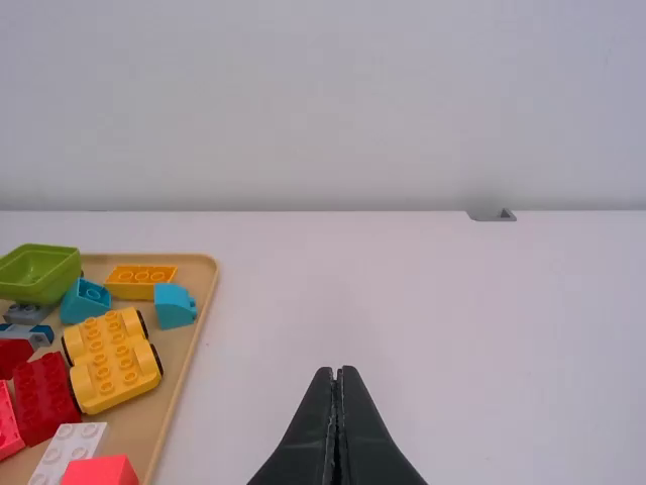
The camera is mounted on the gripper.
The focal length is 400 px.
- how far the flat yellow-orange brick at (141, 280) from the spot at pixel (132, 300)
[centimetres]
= 2.5
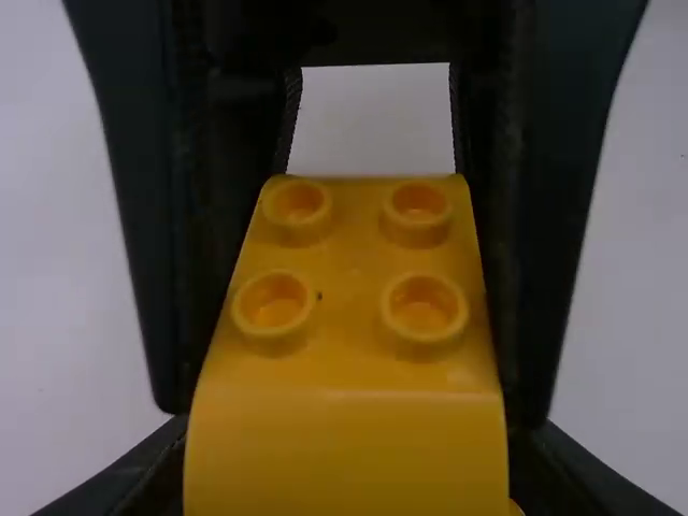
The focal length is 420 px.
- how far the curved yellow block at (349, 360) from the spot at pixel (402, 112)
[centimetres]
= 16.6
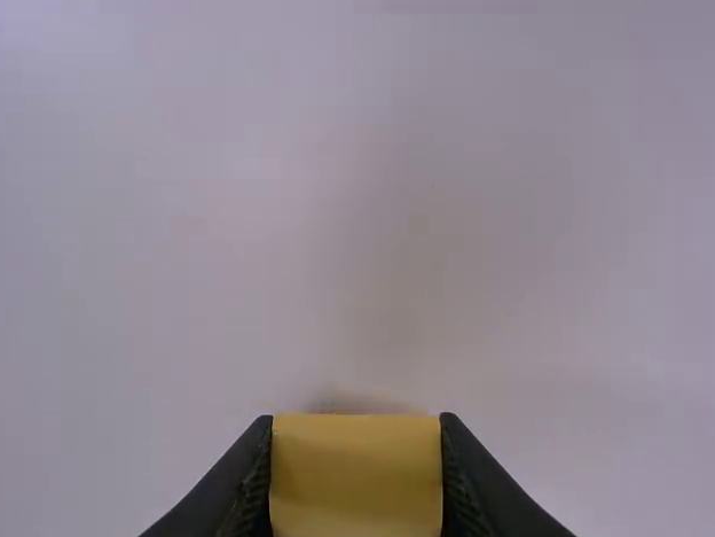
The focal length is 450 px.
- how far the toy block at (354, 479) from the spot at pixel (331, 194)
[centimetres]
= 9.3
